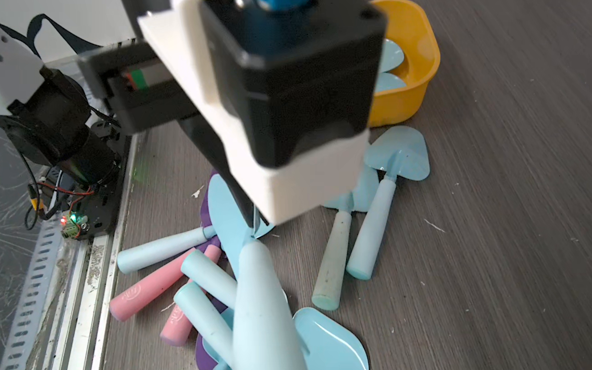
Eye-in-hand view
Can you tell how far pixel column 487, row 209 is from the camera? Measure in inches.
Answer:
12.6 inches.
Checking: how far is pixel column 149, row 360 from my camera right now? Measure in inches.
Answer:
12.0 inches.
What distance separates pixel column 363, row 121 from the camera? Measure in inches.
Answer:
2.9 inches.
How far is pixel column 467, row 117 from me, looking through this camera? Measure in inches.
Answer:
15.3 inches.
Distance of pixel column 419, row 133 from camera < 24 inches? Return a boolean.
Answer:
True
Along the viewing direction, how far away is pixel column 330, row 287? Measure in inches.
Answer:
10.8 inches.
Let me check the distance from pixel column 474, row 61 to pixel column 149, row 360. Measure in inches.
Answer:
20.8 inches.
